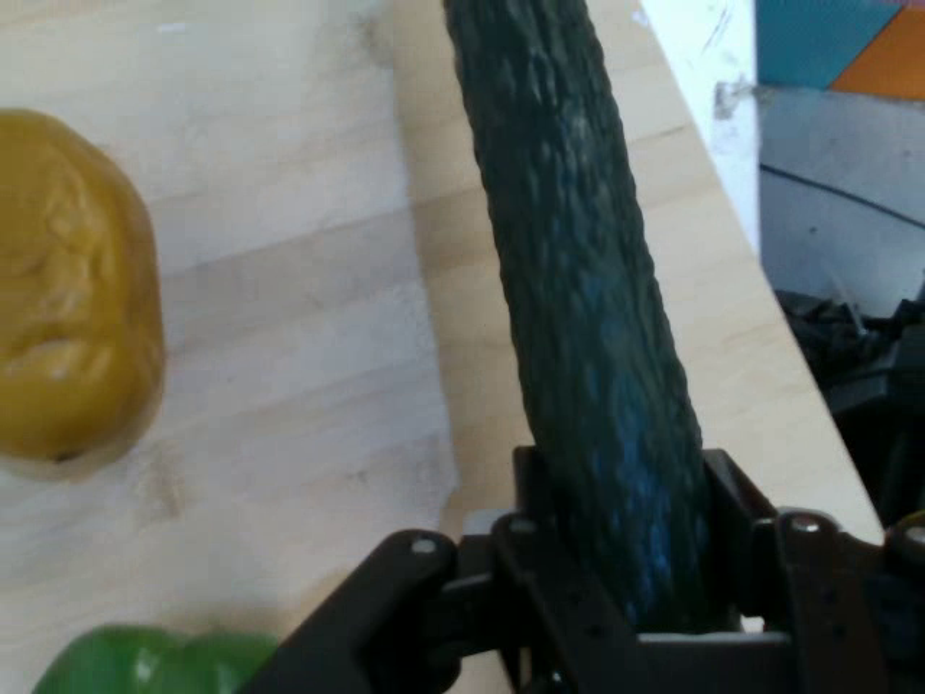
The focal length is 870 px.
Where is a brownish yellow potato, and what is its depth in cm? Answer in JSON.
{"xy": [65, 297], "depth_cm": 20.5}
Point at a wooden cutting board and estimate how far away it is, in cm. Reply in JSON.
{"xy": [291, 363], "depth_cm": 26.2}
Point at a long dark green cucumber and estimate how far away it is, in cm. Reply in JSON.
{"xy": [578, 289], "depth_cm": 16.6}
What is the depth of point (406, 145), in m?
0.28
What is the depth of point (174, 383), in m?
0.26
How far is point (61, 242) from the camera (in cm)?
20.8
